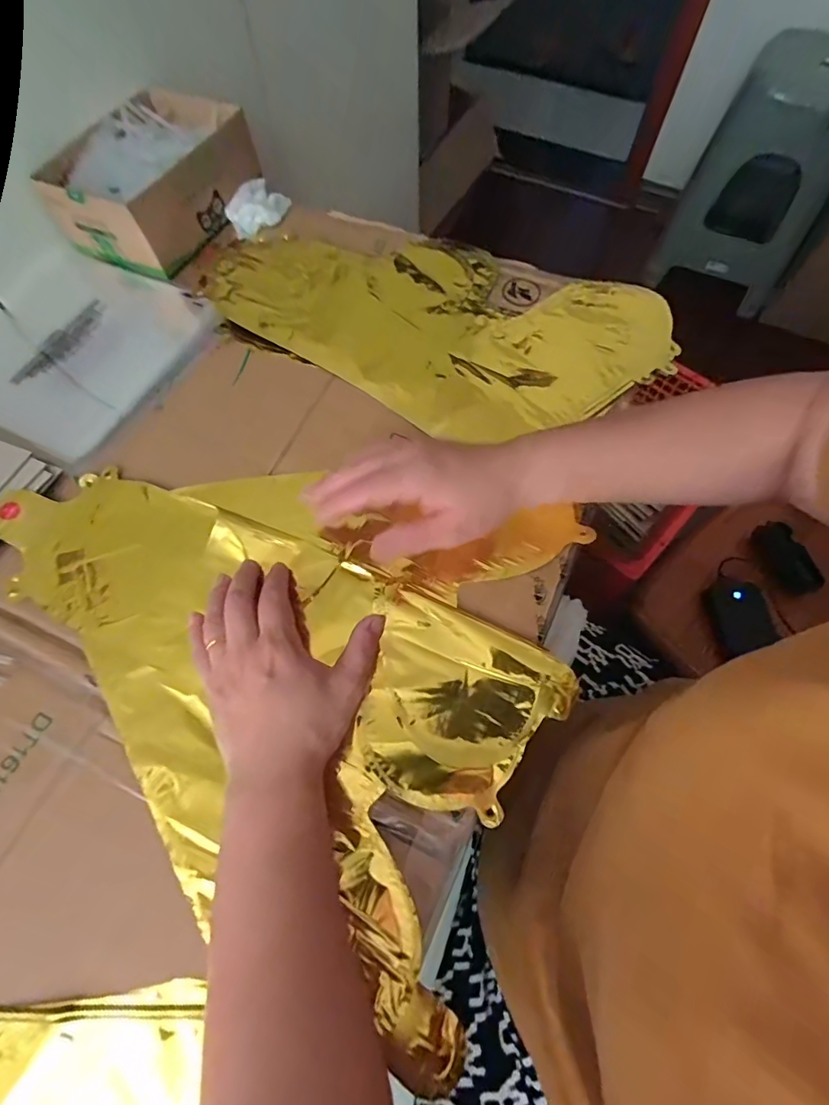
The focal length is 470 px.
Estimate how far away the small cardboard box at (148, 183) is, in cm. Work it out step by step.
Edge pixels: (76, 248), (241, 109)
Real size ≈ 22.7 cm
Size in pixels = √((241 − 76)² + (248 − 109)²) = 216 px
Distance = focal length × real size ÷ size in pixels = 470 × 22.7 ÷ 216 = 49.4 cm
